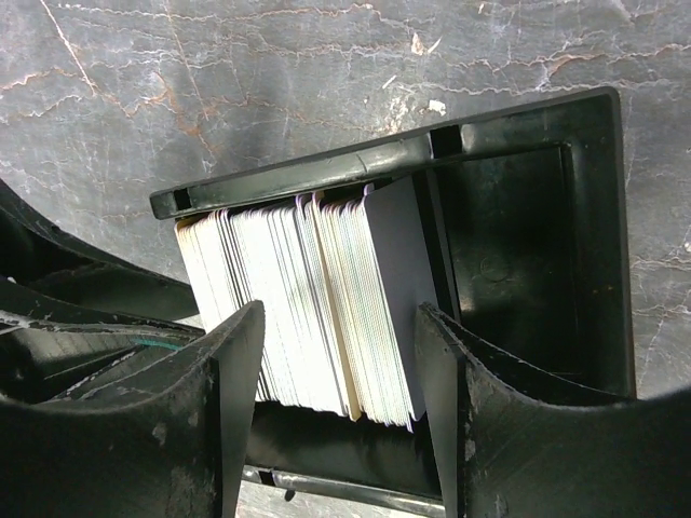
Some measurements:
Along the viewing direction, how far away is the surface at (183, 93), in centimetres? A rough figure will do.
Its depth is about 23 cm.

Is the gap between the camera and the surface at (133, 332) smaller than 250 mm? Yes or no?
Yes

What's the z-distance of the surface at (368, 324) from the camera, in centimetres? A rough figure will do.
Close to 15 cm.

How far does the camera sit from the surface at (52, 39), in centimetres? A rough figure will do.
The camera is 26 cm from the surface at (52, 39).

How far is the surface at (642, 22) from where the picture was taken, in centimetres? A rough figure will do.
It's 14 cm away.

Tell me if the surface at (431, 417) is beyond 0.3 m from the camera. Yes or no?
No

